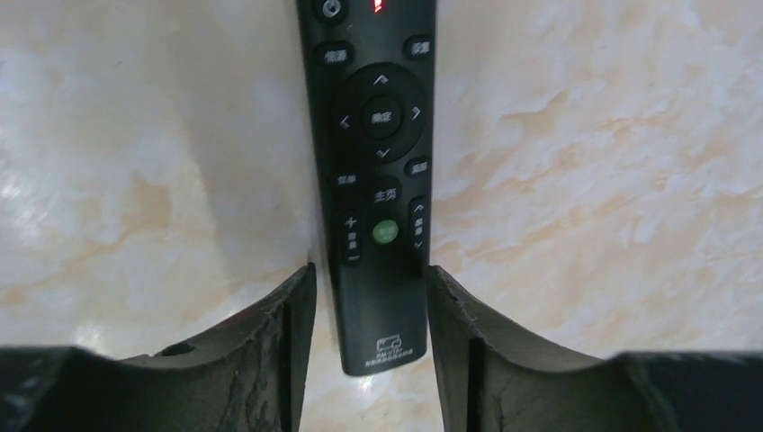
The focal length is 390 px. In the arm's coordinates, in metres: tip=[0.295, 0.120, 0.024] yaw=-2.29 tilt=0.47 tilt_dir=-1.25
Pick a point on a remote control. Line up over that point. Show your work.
Remote control: pixel (366, 36)
Going straight down, the gripper lands at: (371, 272)
Offset right in the image ≈ -0.003 m
Offset up in the image ≈ 0.082 m
Image right, in the arm's axes = (cos(yaw), sin(yaw)) = (cos(-2.29), sin(-2.29)) = (-0.659, -0.752)
Image up, in the arm's axes = (-sin(yaw), cos(yaw)) = (0.752, -0.659)
Move = offset right × image right + offset up × image up = -0.003 × (-0.659, -0.752) + 0.082 × (0.752, -0.659) = (0.064, -0.052) m
Goal = tip + move = (0.295, 0.120) + (0.064, -0.052) = (0.359, 0.068) m
Length of the move = √(0.064² + (-0.052)²) = 0.082 m
Lined up before the move (within 0.02 m)? 0.082 ≥ 0.02, so no
